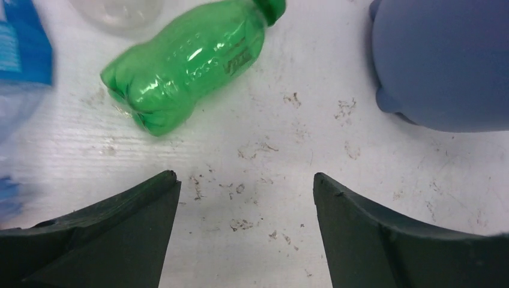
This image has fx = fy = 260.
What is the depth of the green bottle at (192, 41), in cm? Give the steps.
Physical span ≈ 5.5 cm
Edges: (175, 18), (225, 83)
Span in the image = √((225 - 175)² + (83 - 18)²) = 82 px
Depth = focal length · physical span / span in the image = 260 · 5.5 / 82 = 17.4 cm
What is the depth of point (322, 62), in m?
0.285
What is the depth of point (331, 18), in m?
0.295
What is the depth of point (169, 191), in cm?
13.4
